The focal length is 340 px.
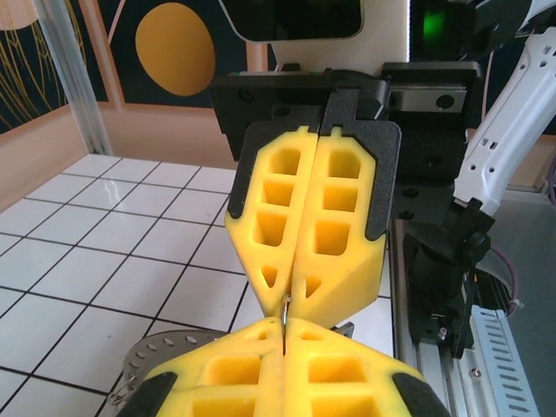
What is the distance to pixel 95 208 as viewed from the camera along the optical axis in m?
0.64

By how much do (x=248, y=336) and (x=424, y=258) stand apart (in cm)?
40.8

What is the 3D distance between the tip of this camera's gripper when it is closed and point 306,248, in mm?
26

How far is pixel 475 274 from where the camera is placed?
50.2 centimetres

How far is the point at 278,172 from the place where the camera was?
0.401 feet

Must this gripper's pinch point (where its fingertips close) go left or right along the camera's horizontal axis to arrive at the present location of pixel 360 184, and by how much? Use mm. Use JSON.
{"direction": "right", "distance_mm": 24}

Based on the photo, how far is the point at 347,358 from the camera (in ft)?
0.23

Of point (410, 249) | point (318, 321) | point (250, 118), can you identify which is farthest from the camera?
point (410, 249)

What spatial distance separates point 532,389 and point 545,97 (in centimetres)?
30.7

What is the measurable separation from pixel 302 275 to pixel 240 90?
3.09 inches

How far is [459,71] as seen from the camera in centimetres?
11.8

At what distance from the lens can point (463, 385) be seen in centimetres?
37.0

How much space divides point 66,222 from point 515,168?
683 millimetres

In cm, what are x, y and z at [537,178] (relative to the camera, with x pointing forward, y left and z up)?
(66.6, -51.1, 6.2)

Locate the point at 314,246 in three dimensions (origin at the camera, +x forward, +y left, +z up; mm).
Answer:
(106, -12, -11)

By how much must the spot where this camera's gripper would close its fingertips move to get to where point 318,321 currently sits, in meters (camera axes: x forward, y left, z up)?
(0.009, -0.011, 0.001)

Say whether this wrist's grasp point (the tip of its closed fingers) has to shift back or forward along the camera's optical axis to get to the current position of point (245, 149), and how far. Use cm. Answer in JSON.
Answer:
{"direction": "forward", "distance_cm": 2.7}

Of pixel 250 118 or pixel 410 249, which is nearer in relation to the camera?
pixel 250 118

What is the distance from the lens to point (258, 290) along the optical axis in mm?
101

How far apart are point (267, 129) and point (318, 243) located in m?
0.04

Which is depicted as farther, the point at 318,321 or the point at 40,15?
the point at 40,15

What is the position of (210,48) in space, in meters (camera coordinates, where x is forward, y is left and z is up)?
(0.691, 0.133, 0.328)

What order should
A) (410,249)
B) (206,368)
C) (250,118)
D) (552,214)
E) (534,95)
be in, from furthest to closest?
(552,214) → (410,249) → (534,95) → (250,118) → (206,368)

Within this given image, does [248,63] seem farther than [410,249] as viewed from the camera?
Yes

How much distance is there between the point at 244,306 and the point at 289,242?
1.235 ft

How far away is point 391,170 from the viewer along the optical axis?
0.10 m

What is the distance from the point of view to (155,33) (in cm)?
69.8
